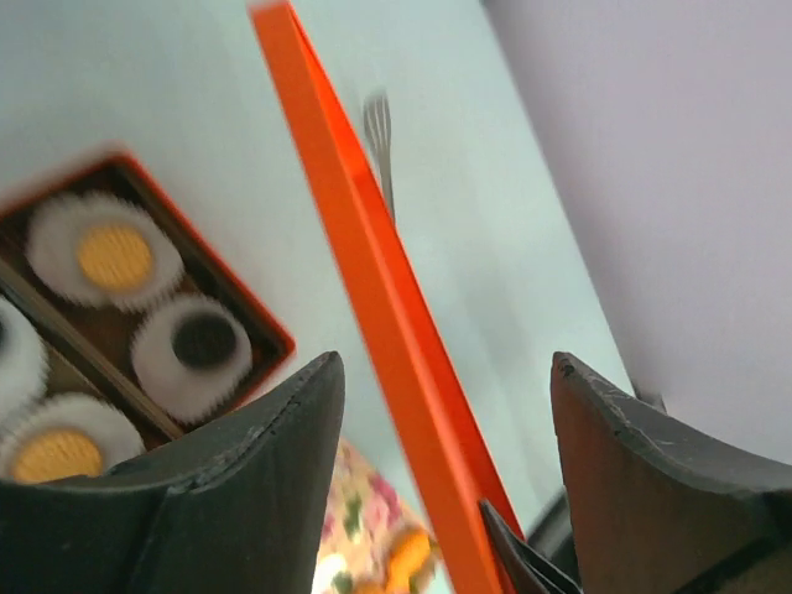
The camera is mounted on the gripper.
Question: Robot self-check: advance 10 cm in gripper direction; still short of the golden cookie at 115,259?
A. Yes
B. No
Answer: A. Yes

